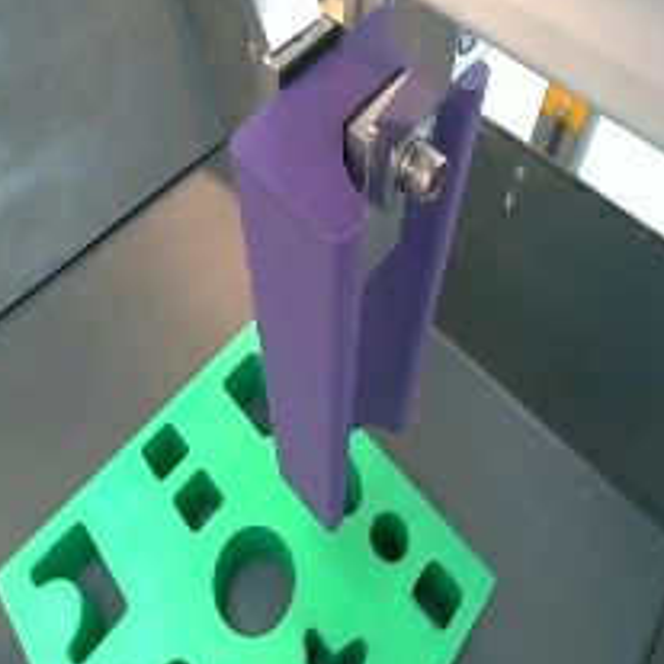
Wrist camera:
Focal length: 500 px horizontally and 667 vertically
The distance from the camera to point [17, 280] comes out to 460 millimeters.
The distance from the camera to point [91, 566] comes out to 358 millimeters.
The distance from the camera to point [460, 11] comes out to 75 millimeters.
The distance from the camera to point [190, 373] comes out to 441 millimeters.
The distance from the camera to point [117, 309] comes out to 468 millimeters.
The distance from the camera to point [94, 492] comes out to 336 millimeters.
Point [56, 595] is at a depth of 306 millimeters.
In the real scene, point [460, 11] and point [190, 373] are separated by 398 millimeters, point to point.
